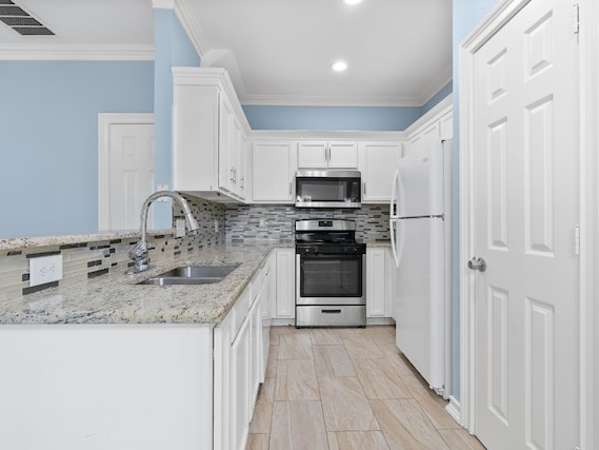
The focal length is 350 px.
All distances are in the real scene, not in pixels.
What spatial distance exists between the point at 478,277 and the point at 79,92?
11.4ft

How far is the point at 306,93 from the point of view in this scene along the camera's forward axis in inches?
160

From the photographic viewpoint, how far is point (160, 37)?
94.9 inches

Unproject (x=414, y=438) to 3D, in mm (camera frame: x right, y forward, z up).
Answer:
(589, 1762, -1094)

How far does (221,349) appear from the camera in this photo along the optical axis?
0.96m

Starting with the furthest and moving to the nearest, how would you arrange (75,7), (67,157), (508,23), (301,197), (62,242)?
(301,197)
(67,157)
(75,7)
(508,23)
(62,242)

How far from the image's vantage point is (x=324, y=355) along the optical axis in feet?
9.53

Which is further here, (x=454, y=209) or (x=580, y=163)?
(x=454, y=209)

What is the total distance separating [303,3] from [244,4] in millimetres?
421

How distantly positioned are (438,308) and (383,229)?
2161 mm

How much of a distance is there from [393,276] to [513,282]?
2.29 meters

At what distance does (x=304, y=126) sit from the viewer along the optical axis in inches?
167

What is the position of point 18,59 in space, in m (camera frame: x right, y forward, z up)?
(-2.48, 3.11, 1.46)

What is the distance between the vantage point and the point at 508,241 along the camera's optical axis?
149 cm

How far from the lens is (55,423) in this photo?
92cm

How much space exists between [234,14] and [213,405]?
104 inches

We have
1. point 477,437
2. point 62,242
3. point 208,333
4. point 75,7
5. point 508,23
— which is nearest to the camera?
point 208,333

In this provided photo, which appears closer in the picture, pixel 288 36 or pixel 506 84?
pixel 506 84

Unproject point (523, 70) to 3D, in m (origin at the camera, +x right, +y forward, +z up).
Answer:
(0.91, 1.39, 0.63)

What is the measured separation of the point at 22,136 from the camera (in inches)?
123

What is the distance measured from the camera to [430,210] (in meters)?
2.19

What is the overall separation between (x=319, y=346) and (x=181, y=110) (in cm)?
226

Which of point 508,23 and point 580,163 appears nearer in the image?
point 580,163
